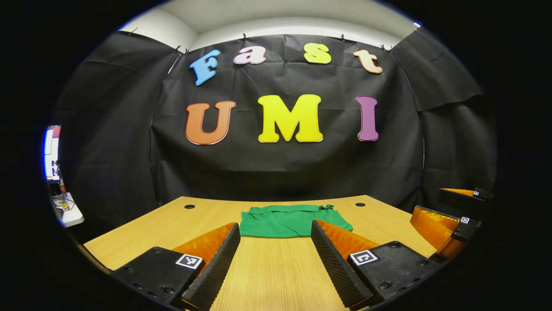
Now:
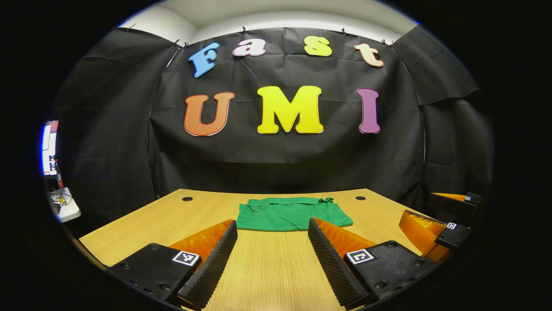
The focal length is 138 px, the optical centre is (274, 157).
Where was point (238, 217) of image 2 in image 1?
[240, 224]
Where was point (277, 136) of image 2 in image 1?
[278, 145]
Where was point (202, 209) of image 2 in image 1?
[204, 216]
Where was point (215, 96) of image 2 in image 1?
[217, 104]
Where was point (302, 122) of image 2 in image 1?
[302, 130]
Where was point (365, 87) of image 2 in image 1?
[364, 94]
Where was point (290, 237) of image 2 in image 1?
[291, 243]
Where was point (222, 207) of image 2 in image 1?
[225, 215]
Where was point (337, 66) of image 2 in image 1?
[336, 74]
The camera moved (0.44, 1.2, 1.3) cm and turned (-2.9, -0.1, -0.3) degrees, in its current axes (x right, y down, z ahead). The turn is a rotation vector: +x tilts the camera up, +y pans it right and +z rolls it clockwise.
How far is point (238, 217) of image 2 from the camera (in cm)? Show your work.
Same point in image 1: (240, 224)
Lens distortion: too large to triangulate
Depth ~ 40.1 cm
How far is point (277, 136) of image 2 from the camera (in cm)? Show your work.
Same point in image 1: (278, 145)
Lens distortion: small
Without the rotation = (278, 145) rotated by (2.9, 0.1, 0.3) degrees = (278, 138)
Parallax in y = 138 - 136 = 2 px, too small to triangulate
Depth ~ 63.5 cm
